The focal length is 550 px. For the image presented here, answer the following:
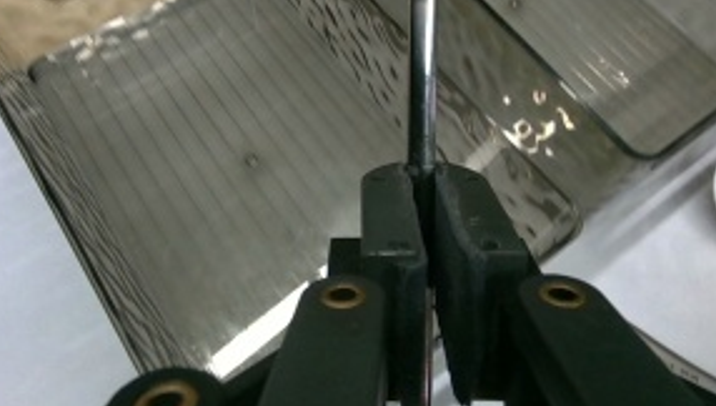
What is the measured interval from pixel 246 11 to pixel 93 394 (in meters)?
0.219

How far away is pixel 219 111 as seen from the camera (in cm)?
29.7

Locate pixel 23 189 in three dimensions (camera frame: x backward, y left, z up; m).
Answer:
(-0.280, 0.170, 0.007)

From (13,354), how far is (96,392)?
0.139 ft

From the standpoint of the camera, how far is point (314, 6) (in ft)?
0.963

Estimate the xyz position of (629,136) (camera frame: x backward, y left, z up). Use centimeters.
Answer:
(-29.3, -15.0, 3.7)

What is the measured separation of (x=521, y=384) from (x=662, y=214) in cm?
24.7

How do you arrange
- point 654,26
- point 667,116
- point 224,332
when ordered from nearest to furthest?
point 224,332, point 667,116, point 654,26

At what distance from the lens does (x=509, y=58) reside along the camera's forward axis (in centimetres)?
23.6

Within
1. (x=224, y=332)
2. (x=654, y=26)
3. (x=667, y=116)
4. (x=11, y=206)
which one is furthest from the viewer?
(x=654, y=26)

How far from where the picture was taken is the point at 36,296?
0.849 ft

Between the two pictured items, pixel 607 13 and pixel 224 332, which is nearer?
pixel 224 332

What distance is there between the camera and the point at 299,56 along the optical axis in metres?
0.311

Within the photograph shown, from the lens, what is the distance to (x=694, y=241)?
0.271 metres

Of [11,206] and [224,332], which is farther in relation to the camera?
[11,206]

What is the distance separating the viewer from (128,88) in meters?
0.302

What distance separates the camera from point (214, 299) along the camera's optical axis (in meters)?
0.257

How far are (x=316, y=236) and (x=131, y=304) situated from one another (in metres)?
0.088

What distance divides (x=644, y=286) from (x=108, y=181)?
10.71 inches

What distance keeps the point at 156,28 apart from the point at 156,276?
0.495 ft

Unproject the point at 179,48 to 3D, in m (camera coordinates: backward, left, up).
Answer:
(-0.313, 0.103, 0.089)

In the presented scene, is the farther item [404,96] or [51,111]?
[51,111]

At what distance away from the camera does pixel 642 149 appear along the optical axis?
290 millimetres
